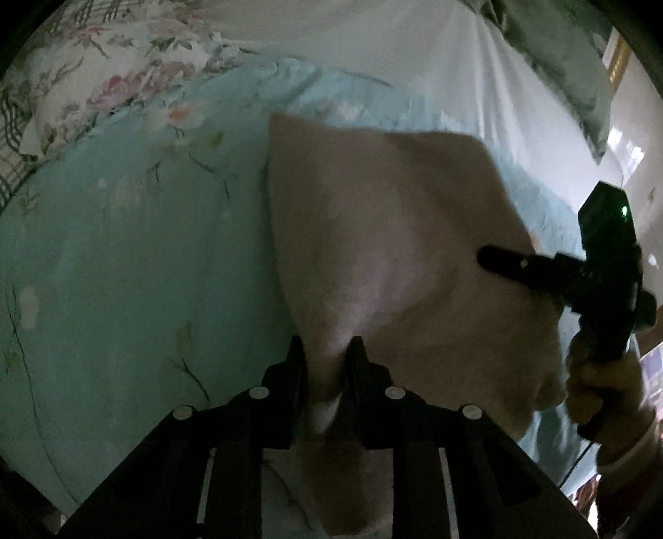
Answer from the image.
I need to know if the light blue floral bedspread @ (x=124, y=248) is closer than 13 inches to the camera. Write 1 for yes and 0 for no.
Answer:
1
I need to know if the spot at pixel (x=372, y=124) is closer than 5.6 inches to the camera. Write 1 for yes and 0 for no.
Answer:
0
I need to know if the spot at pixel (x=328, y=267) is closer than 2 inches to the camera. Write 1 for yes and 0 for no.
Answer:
0
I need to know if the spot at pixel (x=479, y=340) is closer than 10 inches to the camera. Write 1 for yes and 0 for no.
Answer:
1
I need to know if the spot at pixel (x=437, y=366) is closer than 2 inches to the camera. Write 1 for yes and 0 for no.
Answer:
0
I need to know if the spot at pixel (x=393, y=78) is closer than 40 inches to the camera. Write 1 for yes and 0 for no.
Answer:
1
